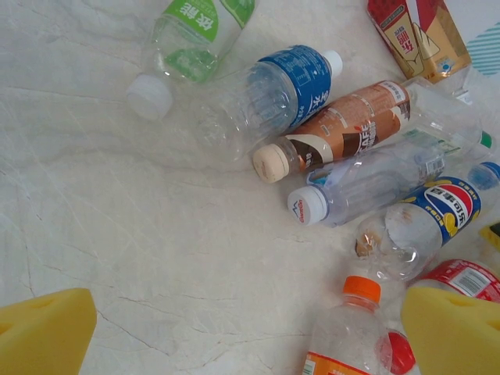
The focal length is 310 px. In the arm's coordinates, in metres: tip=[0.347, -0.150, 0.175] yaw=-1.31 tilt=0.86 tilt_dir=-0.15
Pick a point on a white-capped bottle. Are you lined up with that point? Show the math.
White-capped bottle: pixel (195, 33)
Spot straight below the gripper: (159, 294)
Offset right in the picture ≈ 0.000 m
Offset up in the picture ≈ 0.187 m
Picture right, in the arm's axes = (cos(yaw), sin(yaw)) = (cos(-1.31), sin(-1.31)) = (0.258, -0.966)
Picture up, in the arm's axes = (-sin(yaw), cos(yaw)) = (0.966, 0.258)
Move = offset right × picture right + offset up × picture up = 0.000 × (0.258, -0.966) + 0.187 × (0.966, 0.258) = (0.181, 0.048) m
New position = tip + move = (0.347, -0.150) + (0.181, 0.048) = (0.528, -0.102) m
Distance to move = √(0.181² + 0.048²) = 0.187 m
Lined up (within 0.02 m)? 0.187 ≥ 0.02, so no
